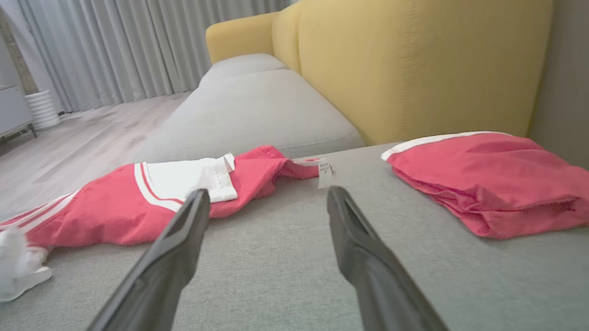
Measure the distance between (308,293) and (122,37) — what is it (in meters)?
3.796

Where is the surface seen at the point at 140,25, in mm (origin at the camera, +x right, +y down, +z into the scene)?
(-1694, -1552, 3099)

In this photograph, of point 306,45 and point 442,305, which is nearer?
point 442,305

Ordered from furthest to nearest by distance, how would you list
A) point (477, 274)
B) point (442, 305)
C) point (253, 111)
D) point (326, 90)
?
point (326, 90) > point (253, 111) > point (477, 274) > point (442, 305)

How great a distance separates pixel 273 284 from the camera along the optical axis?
229mm

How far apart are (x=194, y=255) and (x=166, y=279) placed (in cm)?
1.5

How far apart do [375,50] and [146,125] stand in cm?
209.1

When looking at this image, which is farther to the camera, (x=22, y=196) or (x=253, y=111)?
(x=22, y=196)

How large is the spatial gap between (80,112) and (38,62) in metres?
0.657

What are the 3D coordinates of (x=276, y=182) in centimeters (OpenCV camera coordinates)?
(-2.4, 2.2, 37.6)

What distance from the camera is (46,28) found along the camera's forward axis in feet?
9.603

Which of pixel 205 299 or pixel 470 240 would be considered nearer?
pixel 205 299

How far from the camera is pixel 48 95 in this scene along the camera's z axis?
2.615 meters

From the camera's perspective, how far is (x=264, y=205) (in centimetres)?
33.0

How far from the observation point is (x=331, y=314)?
20.6 centimetres

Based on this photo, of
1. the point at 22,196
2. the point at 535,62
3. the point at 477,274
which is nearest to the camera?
the point at 477,274

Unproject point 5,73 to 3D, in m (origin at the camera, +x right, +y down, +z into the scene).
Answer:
(-2.736, -0.883, 2.470)

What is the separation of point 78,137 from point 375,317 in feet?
9.018

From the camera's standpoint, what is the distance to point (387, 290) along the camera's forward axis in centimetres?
6.8

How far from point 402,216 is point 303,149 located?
0.341 meters

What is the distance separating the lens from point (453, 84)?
57.5 centimetres

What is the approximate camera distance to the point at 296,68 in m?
1.637

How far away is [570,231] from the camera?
10.43 inches
